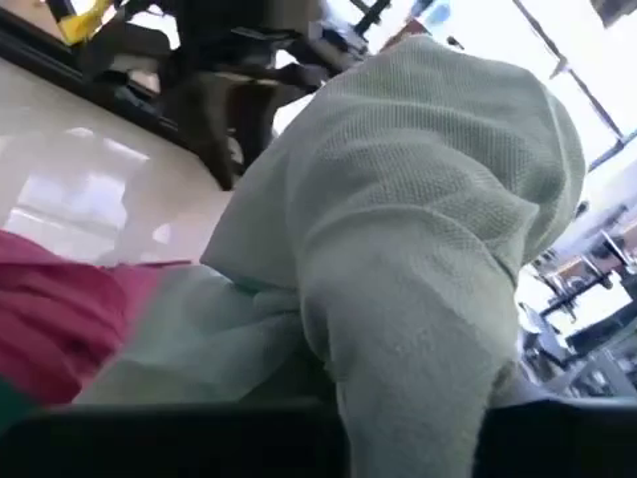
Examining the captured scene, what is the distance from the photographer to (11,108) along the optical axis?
0.435 m

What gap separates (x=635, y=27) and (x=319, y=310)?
377.7 centimetres

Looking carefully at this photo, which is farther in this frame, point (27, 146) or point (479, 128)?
point (27, 146)

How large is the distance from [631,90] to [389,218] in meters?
3.901

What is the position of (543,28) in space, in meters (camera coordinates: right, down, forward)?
(1.592, -1.489, 2.991)

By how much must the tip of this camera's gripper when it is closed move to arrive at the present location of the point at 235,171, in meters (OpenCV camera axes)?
(-0.073, -0.066, 0.199)

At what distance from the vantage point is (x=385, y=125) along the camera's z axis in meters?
0.102

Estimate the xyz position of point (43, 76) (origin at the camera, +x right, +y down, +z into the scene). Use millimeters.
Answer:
(-305, -180, 489)

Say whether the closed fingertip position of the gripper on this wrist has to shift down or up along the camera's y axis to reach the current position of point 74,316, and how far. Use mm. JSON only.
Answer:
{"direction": "down", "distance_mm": 34}

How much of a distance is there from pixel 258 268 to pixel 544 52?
364.0cm

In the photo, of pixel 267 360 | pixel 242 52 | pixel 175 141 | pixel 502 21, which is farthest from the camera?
pixel 502 21

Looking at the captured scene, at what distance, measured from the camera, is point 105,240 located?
40.8 centimetres

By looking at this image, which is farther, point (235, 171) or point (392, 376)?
point (235, 171)

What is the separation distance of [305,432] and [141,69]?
0.900 ft

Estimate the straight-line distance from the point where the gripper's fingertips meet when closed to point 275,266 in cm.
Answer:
3.2

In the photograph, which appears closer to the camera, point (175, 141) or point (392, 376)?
point (392, 376)

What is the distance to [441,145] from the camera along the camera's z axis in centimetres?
9.8

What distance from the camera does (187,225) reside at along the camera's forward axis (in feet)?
1.628

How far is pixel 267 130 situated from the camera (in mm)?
312

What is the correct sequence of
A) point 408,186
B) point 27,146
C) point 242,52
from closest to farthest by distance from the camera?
point 408,186
point 242,52
point 27,146

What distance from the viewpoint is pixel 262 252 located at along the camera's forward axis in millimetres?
126

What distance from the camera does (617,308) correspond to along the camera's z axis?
3.250m

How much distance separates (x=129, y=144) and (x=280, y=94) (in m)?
0.292

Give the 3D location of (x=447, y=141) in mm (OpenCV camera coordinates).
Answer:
(30, -23, 101)

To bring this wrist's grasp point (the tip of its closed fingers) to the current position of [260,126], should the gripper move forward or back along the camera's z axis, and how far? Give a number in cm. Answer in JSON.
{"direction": "forward", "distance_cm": 20.5}

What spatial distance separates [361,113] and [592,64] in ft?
12.306

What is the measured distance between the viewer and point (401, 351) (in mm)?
66
